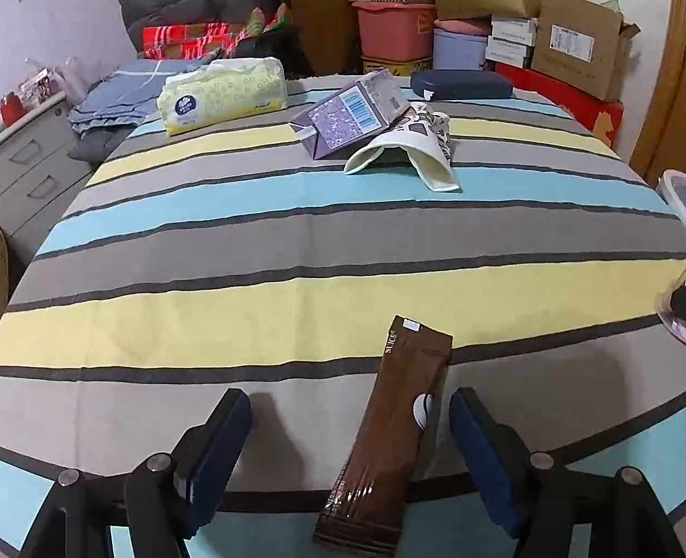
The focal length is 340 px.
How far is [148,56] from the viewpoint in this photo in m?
0.628

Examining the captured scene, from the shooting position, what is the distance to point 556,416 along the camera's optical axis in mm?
107

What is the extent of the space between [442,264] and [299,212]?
0.087 metres

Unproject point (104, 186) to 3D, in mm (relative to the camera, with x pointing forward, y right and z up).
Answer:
(253, -223, 91)

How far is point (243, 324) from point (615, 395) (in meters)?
0.171

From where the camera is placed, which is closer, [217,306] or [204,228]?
[217,306]

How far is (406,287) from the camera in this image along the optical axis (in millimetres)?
154

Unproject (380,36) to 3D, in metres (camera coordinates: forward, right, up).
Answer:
(0.849, 0.108, 0.750)

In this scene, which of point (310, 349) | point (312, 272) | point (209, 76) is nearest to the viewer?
point (310, 349)

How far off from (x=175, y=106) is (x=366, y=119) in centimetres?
21.7

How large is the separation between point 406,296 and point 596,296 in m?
0.108

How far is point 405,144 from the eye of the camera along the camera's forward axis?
7.48 inches

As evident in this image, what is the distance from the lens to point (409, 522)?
3.40 inches

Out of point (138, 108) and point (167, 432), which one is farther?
point (138, 108)

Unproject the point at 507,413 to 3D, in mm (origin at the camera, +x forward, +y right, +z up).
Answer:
(110, 62, -50)

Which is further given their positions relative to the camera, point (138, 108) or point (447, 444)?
point (138, 108)

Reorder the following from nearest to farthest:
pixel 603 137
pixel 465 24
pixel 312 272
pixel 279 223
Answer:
pixel 312 272 → pixel 279 223 → pixel 603 137 → pixel 465 24

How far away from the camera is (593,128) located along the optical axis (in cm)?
67.5

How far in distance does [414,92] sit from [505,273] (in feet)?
0.944

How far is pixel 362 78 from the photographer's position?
7.29 inches

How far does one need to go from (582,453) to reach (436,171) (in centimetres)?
17.5

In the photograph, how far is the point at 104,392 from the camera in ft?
0.388

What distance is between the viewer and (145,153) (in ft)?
0.944
